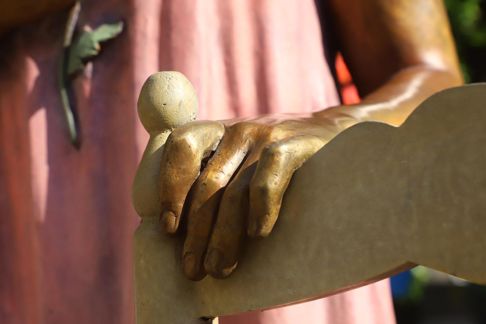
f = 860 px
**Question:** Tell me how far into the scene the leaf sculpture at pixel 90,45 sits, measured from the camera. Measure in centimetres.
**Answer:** About 63.8 centimetres.

